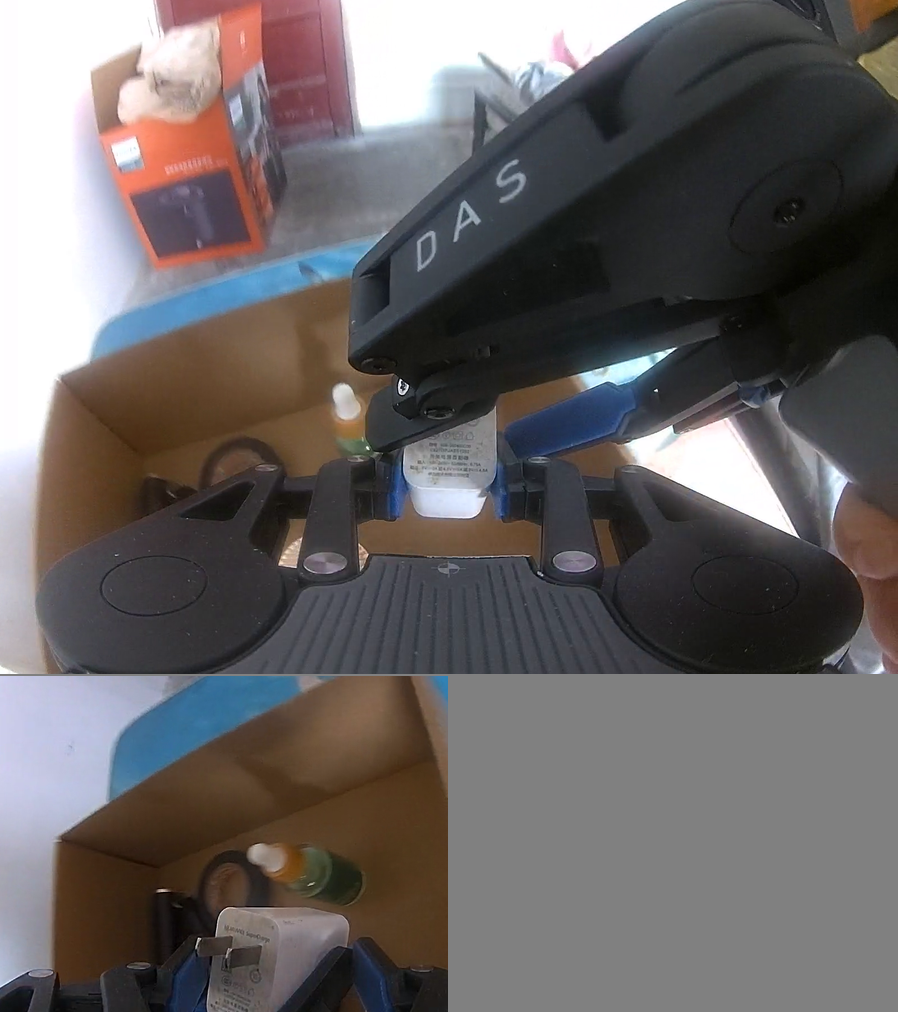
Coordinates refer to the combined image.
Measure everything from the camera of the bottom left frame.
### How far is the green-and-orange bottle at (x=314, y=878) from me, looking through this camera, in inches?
Roughly 10.4 inches from the viewpoint.

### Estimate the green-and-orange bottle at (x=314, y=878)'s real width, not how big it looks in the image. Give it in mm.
Maybe 32 millimetres.

